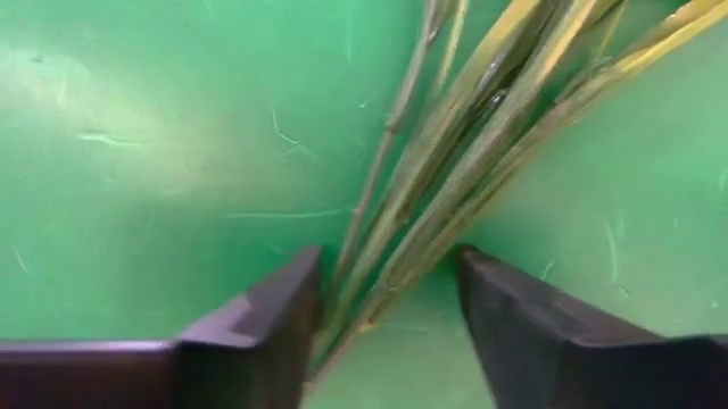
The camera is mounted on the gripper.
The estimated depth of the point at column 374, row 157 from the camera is 10.5 cm.
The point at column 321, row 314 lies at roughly 9.9 cm from the camera.
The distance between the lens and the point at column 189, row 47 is 10.3 cm.
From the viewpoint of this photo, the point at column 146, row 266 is 10.9 cm away.
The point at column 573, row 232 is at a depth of 10.6 cm.
